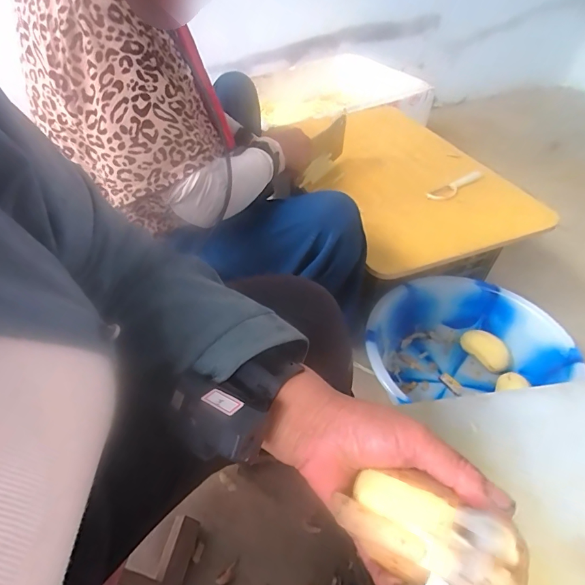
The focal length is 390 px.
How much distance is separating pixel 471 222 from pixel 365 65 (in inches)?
32.81

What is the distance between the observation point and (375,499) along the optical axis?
0.765 feet

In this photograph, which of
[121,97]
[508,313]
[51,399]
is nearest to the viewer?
[51,399]

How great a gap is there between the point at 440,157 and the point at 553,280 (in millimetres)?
502

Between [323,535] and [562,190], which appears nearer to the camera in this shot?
[323,535]

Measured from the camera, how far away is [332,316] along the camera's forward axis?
0.383m

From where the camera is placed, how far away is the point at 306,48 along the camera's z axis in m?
1.390

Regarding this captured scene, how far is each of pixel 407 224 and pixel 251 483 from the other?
56.8 centimetres

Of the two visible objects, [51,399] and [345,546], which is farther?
[345,546]

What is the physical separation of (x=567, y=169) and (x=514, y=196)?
99.6cm

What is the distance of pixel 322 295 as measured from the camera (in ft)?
1.242

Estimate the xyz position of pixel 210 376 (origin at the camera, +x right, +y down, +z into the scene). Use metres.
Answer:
(-0.057, 0.058, 0.260)

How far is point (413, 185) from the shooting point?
85.9 centimetres

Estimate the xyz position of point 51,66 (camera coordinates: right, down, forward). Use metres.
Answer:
(-0.273, -0.255, 0.420)

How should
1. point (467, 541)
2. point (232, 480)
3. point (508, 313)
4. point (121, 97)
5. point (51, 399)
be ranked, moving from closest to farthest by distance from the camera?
point (51, 399)
point (467, 541)
point (121, 97)
point (232, 480)
point (508, 313)

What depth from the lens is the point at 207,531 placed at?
0.625 m

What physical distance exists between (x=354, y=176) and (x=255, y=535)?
0.729m

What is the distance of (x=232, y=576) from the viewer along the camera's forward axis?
1.949ft

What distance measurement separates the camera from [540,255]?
1.151 m

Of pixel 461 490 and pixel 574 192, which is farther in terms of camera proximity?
pixel 574 192

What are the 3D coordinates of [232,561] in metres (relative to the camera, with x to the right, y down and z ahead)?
(-0.098, 0.430, 0.605)

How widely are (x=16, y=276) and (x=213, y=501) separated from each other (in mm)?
601

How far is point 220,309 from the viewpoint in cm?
28.7
